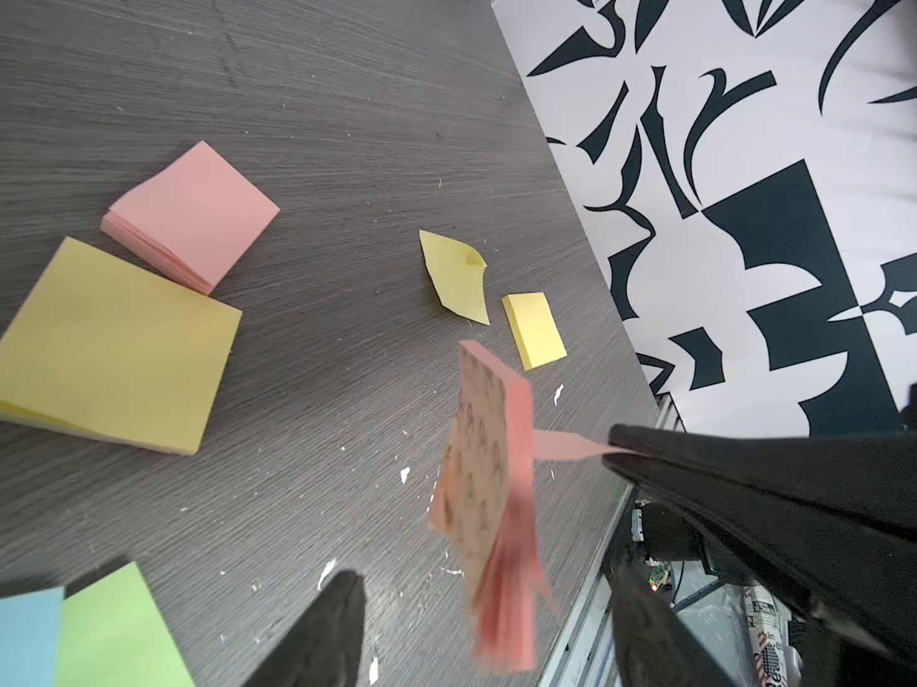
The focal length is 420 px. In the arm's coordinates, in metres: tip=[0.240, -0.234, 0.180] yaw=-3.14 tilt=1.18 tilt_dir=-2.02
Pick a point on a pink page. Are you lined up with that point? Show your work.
Pink page: at (196, 208)
Where the gripper would land, going straight down: (225, 602)
Offset right in the picture: about -0.068 m
Offset up in the picture: about 0.170 m
Picture right, in the arm's axes = (cos(yaw), sin(yaw)) = (cos(-3.14), sin(-3.14)) = (-1.000, -0.002)
Picture up, in the arm's axes = (-sin(yaw), cos(yaw)) = (0.002, -1.000)
Move = offset right * picture right + offset up * picture up = -0.068 * (-1.000, -0.002) + 0.170 * (0.002, -1.000) = (0.068, -0.170) m
Target = tip + move = (0.240, -0.234) + (0.068, -0.170) = (0.308, -0.404) m
Length of the move = sqrt(0.068^2 + (-0.170)^2) = 0.183 m
Lined up (within 0.02 m)? 0.183 >= 0.02, so no
